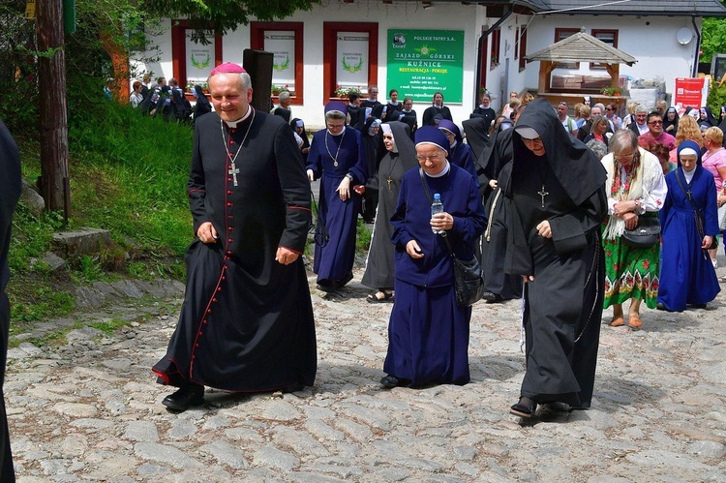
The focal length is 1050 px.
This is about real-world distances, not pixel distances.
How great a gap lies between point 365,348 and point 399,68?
67.6ft

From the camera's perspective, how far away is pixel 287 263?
6266 millimetres

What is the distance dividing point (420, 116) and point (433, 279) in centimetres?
2163

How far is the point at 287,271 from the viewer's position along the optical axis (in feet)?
21.2

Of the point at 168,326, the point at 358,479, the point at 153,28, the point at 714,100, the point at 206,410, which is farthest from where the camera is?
the point at 714,100

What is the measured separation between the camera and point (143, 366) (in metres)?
7.31

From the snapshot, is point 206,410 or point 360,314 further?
point 360,314

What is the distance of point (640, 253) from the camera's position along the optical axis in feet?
31.8

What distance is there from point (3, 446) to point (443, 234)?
14.1 ft

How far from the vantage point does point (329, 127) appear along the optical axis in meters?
11.2

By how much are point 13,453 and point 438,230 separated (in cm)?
317

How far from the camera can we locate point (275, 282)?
6406 mm

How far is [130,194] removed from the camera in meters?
11.6

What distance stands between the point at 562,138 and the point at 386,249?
4562 millimetres

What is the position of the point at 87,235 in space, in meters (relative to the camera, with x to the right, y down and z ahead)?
(-2.54, -0.05, 9.67)

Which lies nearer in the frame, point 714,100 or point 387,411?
point 387,411

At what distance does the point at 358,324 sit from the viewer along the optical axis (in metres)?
9.54

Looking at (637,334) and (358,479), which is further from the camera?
(637,334)

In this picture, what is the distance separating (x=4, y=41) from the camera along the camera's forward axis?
36.6 ft

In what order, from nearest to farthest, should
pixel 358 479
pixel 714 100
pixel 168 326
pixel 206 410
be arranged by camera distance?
pixel 358 479
pixel 206 410
pixel 168 326
pixel 714 100

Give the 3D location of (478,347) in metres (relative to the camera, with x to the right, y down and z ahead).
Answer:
(0.98, 0.90, 8.89)

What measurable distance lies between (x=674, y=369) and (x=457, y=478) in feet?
12.4

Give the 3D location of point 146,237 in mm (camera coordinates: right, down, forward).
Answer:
(-2205, -39, 10695)
